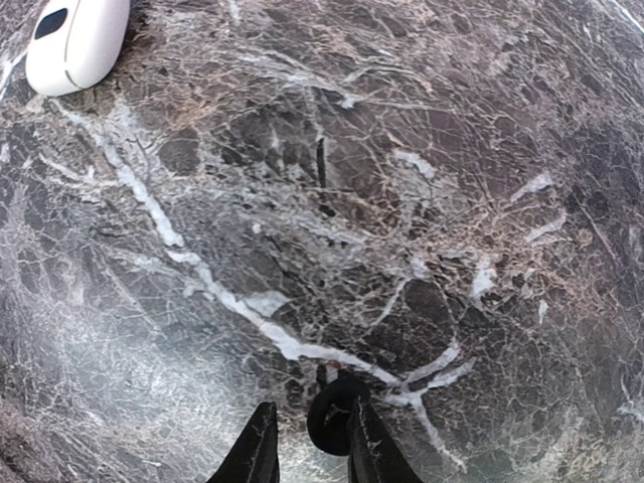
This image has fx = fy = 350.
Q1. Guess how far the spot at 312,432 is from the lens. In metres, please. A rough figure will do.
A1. 0.11 metres

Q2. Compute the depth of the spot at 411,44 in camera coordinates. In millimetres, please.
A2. 112 millimetres

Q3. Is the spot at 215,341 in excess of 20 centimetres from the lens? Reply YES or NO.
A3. NO

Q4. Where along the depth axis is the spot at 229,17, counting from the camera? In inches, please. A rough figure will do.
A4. 4 inches

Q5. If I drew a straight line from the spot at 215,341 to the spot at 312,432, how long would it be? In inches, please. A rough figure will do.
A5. 2 inches

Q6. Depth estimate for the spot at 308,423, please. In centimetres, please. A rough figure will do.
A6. 11 centimetres

